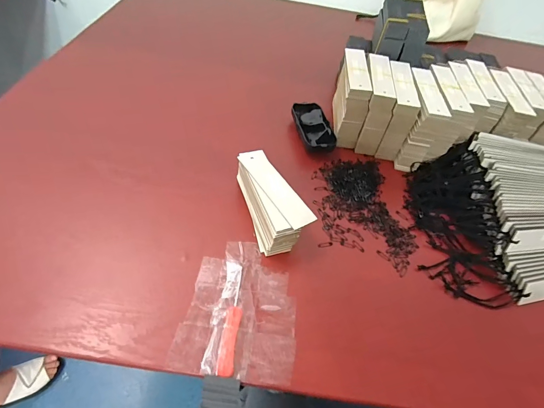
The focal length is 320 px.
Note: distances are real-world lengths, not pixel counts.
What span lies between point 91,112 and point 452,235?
630 millimetres

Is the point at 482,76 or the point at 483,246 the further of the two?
the point at 482,76

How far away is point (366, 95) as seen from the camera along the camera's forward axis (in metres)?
0.457

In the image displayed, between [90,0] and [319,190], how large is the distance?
116.3 centimetres

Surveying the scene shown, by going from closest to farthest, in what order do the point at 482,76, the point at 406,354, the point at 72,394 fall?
the point at 406,354
the point at 482,76
the point at 72,394

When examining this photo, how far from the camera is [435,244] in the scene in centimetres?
42.0

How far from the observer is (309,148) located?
51.2 cm

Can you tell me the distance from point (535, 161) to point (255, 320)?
1.540ft

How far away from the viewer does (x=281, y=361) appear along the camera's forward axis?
0.308 meters

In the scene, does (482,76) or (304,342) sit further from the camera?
(482,76)

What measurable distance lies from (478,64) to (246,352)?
586mm

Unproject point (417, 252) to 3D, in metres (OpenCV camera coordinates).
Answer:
(0.185, 0.062, 0.409)

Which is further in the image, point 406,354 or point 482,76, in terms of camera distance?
point 482,76

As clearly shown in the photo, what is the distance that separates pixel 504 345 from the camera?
0.352 metres

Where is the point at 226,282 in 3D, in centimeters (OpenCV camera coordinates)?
(-5.0, 8.6, 35.2)

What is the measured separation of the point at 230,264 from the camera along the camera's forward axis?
366 mm

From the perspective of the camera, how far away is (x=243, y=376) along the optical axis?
0.295 metres

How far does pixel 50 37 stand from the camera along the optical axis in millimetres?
1093

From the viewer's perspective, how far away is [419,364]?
1.098ft

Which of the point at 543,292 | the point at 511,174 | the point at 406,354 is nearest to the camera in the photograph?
the point at 406,354

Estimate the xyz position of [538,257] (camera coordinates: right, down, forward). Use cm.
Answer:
(32.1, 6.4, 38.9)

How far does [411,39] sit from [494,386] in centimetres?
48.6

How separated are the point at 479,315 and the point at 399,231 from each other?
0.418ft
